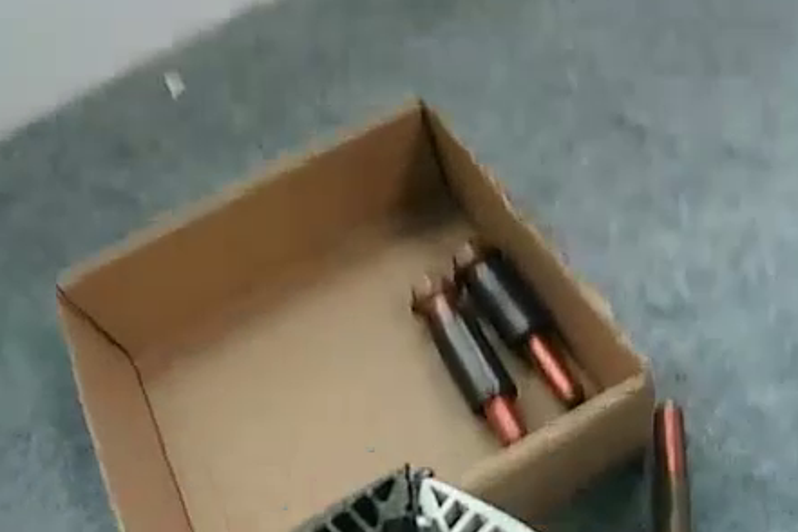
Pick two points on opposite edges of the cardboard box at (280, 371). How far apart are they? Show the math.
Actual span: about 15.9 cm
Edges: (90, 431), (576, 280)
Apparent span = sqrt((576 - 90)^2 + (431 - 280)^2) = 509 px
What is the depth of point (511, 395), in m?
0.278
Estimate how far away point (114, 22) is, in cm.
41.6
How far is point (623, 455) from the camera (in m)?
0.260
